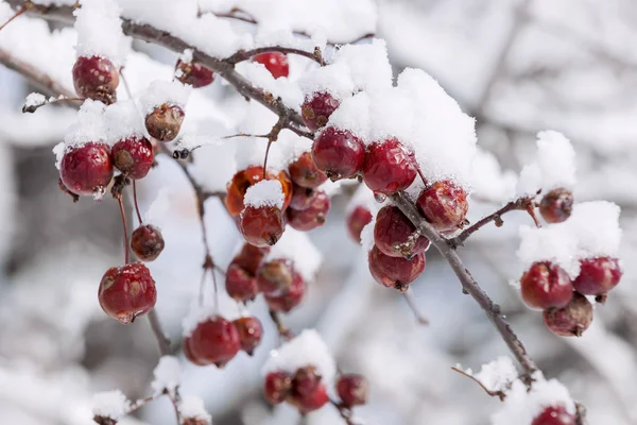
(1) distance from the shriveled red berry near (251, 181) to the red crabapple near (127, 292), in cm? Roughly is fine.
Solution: The distance is about 4 centimetres.
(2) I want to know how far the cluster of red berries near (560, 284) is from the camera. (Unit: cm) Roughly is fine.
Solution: Estimated at 19 centimetres.
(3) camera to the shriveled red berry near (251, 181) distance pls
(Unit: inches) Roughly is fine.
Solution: Somewhere near 8 inches.
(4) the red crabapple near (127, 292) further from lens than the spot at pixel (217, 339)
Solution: no
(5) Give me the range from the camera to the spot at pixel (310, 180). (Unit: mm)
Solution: I'd say 207 millimetres.
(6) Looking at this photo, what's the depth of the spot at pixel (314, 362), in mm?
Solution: The spot at pixel (314, 362) sits about 251 millimetres away.
